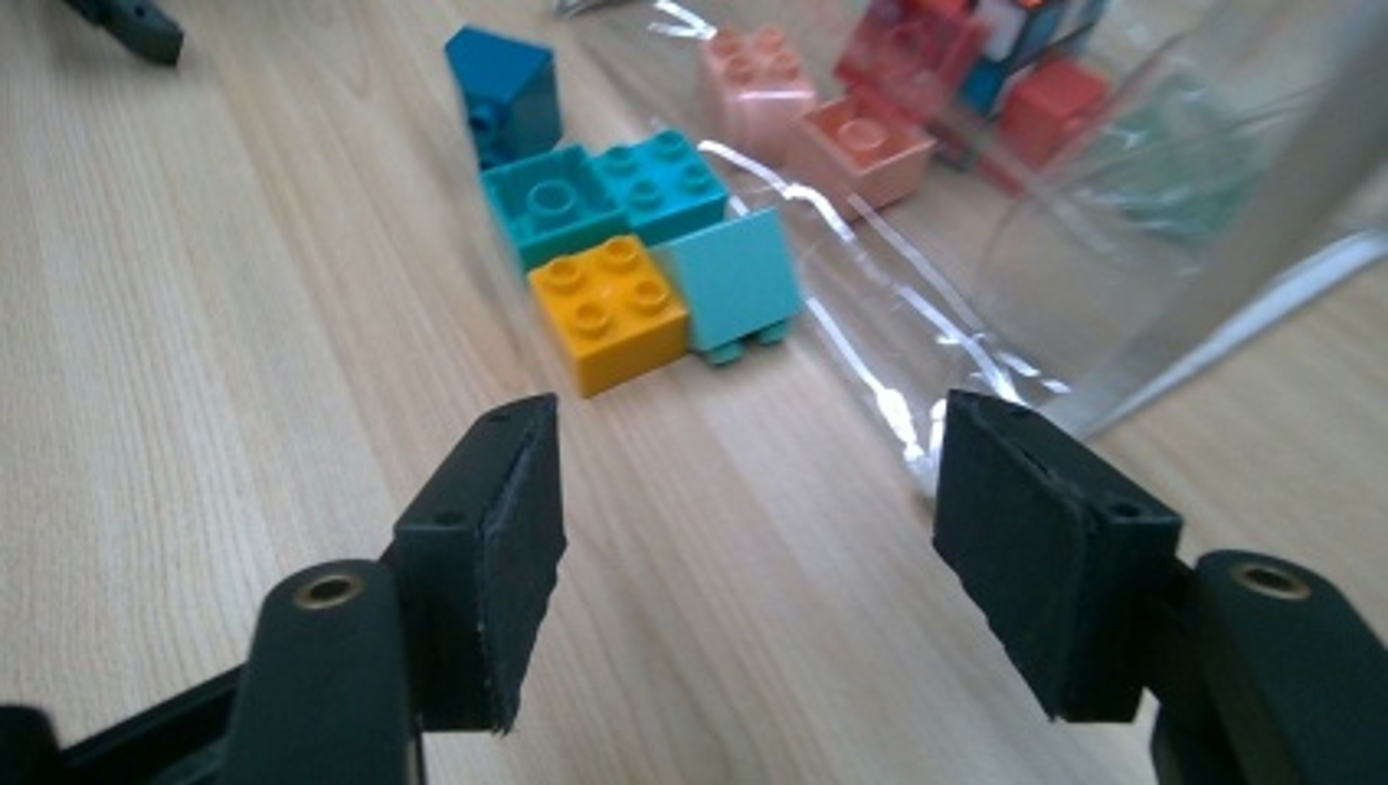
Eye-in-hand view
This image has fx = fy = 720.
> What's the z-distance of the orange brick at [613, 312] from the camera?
0.180 m or so.
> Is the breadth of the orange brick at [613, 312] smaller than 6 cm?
yes
